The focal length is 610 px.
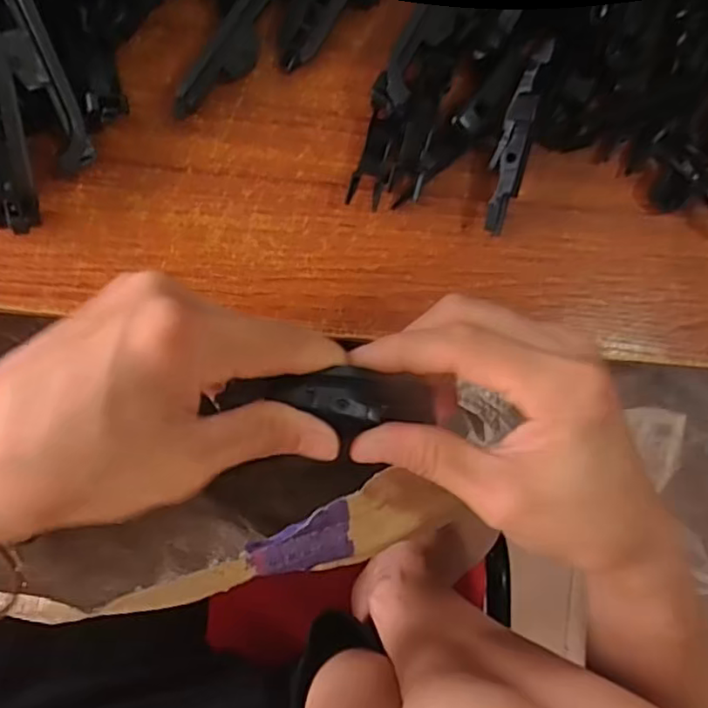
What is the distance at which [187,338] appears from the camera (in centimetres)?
16.6

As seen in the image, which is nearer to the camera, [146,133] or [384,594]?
[146,133]

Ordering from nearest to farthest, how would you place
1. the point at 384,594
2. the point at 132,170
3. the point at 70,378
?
the point at 70,378 → the point at 132,170 → the point at 384,594

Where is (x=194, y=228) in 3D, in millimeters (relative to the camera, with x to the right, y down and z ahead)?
(-66, -52, 252)

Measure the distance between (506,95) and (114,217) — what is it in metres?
0.169

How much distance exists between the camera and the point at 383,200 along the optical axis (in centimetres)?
25.7

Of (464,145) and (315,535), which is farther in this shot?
(315,535)

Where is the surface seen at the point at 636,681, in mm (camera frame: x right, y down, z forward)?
(125, 145, 268)

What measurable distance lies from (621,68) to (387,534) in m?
0.239

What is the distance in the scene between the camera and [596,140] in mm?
265

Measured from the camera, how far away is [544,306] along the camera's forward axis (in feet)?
0.877

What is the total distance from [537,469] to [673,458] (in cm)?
68.9

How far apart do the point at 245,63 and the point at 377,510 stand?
210 mm

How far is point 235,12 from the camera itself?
23.4 centimetres

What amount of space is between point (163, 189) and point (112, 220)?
0.079 ft

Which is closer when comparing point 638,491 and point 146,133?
point 638,491

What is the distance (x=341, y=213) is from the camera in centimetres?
25.7

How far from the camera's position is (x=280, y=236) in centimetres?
25.4

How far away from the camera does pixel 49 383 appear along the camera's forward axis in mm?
161

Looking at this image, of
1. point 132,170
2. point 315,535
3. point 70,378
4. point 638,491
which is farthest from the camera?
point 315,535

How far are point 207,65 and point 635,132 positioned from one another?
0.181m

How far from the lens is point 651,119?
0.259m

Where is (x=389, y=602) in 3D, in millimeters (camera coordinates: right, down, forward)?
(22, 157, 382)
